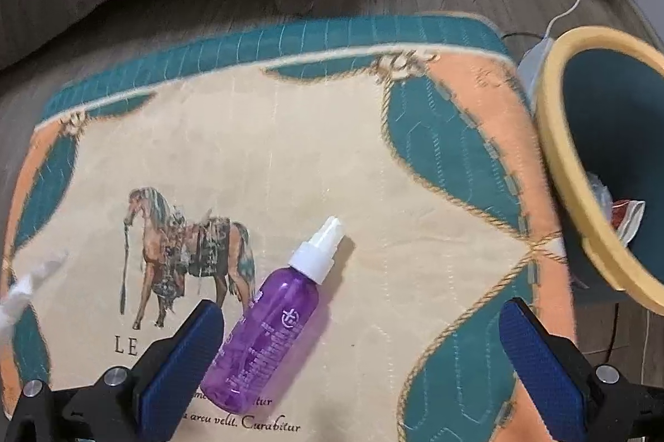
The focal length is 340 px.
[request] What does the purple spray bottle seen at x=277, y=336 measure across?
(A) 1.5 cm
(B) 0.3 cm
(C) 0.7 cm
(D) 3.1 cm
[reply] (D) 3.1 cm
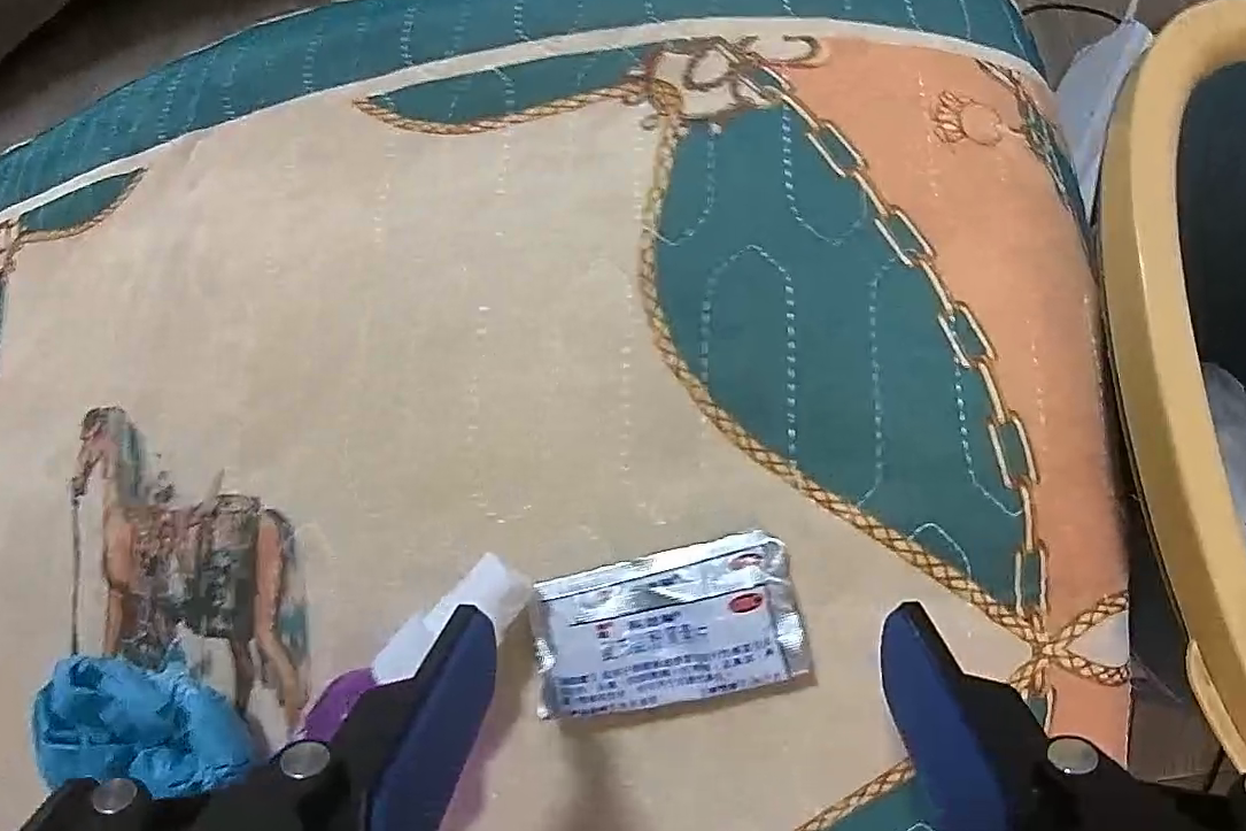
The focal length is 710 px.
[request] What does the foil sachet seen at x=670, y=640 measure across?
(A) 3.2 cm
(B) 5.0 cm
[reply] (A) 3.2 cm
